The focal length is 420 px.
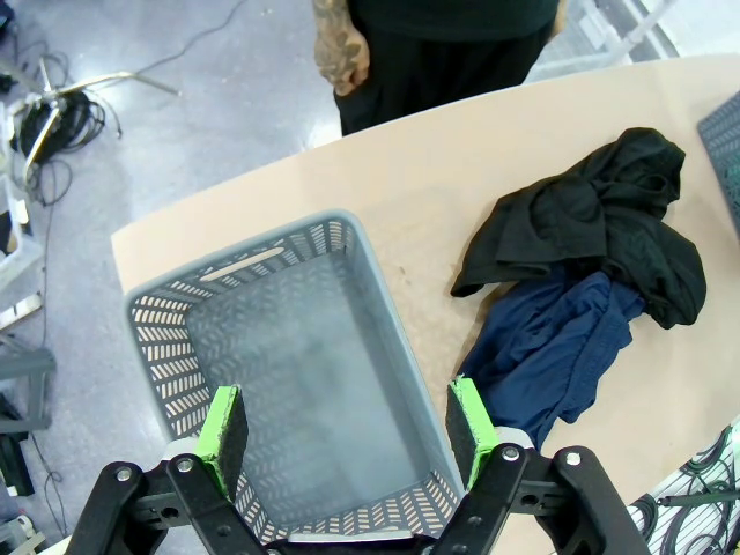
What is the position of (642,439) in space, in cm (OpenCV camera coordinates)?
(36.9, 21.7, 45.5)

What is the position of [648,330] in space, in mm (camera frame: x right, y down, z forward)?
(368, 66, 468)

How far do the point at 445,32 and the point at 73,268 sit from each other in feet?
4.888

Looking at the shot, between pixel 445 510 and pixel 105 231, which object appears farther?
pixel 105 231

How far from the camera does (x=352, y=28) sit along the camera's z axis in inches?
20.71

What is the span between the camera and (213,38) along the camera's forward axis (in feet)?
4.573

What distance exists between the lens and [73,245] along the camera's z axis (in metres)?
1.308

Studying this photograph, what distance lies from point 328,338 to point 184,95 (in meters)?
1.362

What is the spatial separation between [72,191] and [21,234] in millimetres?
271

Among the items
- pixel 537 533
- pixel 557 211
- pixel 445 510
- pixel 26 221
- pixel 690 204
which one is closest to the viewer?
pixel 445 510

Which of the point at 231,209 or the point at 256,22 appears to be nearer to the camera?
the point at 231,209

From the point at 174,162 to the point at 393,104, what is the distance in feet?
3.237

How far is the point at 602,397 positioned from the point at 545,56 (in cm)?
151.3

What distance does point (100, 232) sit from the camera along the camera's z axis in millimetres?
1315

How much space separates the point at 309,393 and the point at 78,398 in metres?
1.361

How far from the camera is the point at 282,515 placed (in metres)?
0.424

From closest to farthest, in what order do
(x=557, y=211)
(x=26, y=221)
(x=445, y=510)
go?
1. (x=445, y=510)
2. (x=557, y=211)
3. (x=26, y=221)

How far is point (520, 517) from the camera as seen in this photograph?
439 mm

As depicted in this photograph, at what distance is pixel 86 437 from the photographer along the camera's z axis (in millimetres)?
1250

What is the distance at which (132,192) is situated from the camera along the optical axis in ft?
4.366

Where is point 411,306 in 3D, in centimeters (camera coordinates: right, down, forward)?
(4.5, 2.9, 45.7)

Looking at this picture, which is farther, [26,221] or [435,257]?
[26,221]

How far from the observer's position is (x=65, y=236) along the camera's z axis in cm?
131.0
